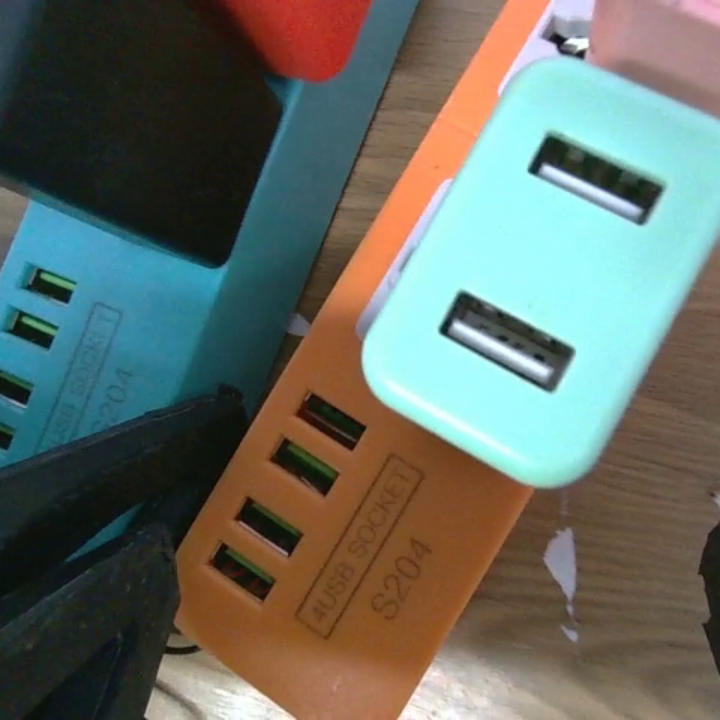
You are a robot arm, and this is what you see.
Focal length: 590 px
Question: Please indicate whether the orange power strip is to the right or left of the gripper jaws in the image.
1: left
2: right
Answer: 1: left

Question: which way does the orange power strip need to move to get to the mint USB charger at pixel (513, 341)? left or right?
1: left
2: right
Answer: 2: right

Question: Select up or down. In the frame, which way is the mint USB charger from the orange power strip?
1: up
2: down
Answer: 1: up

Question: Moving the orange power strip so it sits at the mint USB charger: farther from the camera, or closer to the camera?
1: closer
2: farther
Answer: 1: closer

